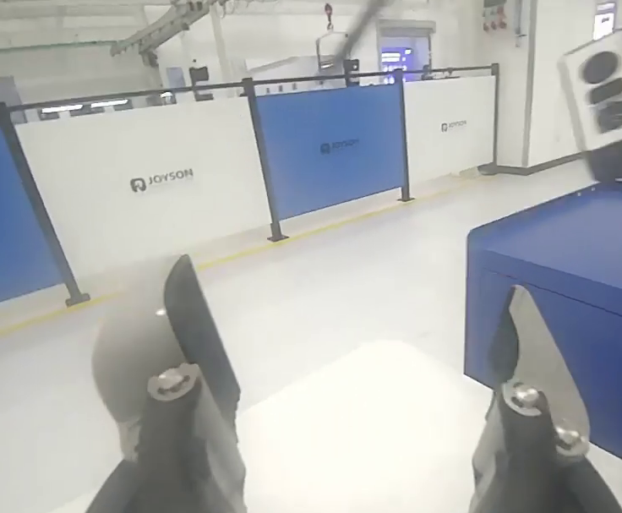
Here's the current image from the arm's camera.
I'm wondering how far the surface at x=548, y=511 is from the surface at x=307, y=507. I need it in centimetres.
I get 36.5 centimetres.
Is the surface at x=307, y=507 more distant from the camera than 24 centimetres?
Yes
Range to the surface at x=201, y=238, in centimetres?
The surface at x=201, y=238 sits about 312.6 centimetres away.
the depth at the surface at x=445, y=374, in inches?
About 20.1 inches from the camera.
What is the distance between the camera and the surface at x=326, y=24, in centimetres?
The surface at x=326, y=24 sits about 508.8 centimetres away.
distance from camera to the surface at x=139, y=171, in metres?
It's 2.802 metres away.
